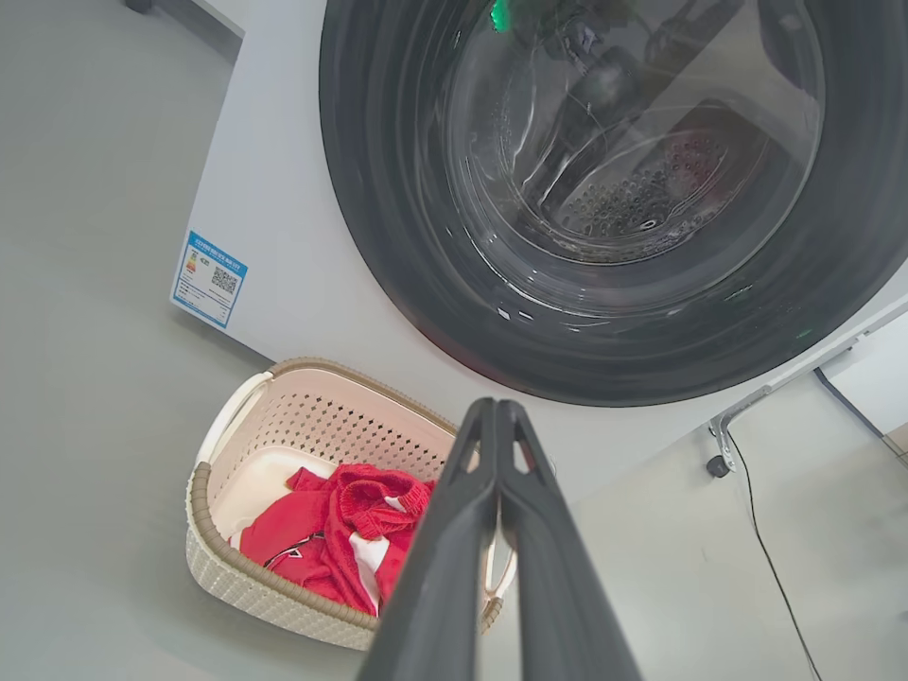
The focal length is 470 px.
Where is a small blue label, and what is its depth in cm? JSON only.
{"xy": [209, 282], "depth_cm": 48.2}
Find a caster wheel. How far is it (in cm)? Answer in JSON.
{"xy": [718, 466], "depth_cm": 114.0}
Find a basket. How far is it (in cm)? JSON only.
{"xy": [310, 417], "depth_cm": 47.6}
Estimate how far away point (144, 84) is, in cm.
74.5
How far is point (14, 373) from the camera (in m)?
0.397
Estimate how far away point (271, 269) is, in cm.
46.1
